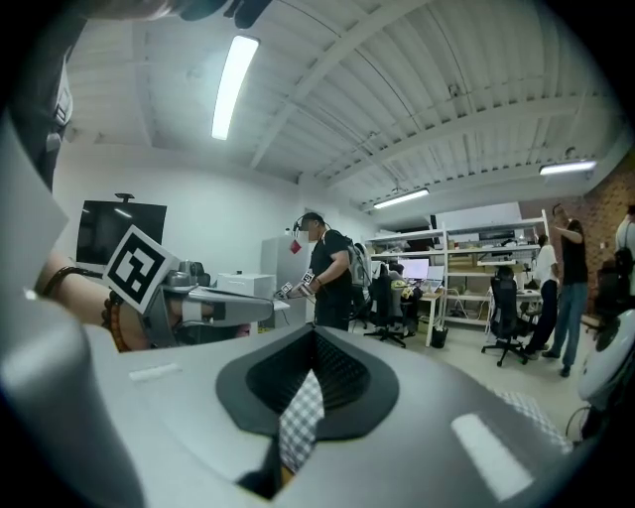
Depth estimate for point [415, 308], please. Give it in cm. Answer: The camera is 181.4cm from point [415, 308].
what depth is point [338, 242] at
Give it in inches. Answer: Maybe 46.2in.
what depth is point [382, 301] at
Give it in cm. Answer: It's about 181.2cm away.
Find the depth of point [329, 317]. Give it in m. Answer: Roughly 1.109m from the viewpoint.
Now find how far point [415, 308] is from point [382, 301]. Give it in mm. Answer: Somewhere around 540mm.
